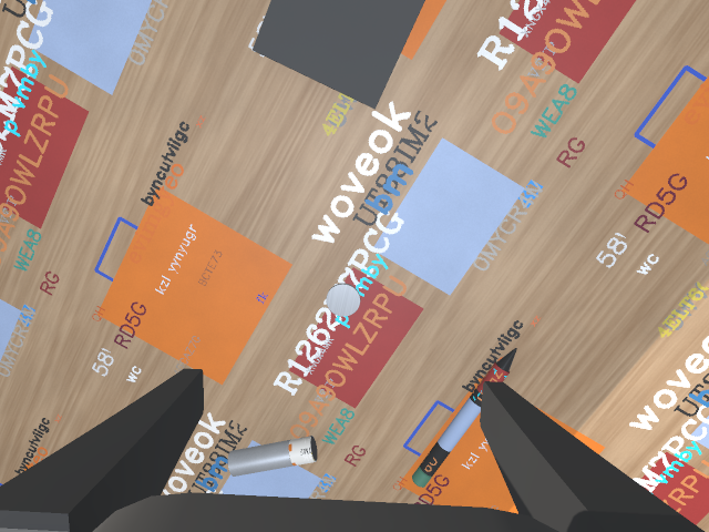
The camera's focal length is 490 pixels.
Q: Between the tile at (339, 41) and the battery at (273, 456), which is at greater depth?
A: battery
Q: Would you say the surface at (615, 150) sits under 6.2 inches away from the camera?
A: no
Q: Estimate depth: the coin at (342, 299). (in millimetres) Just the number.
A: 262
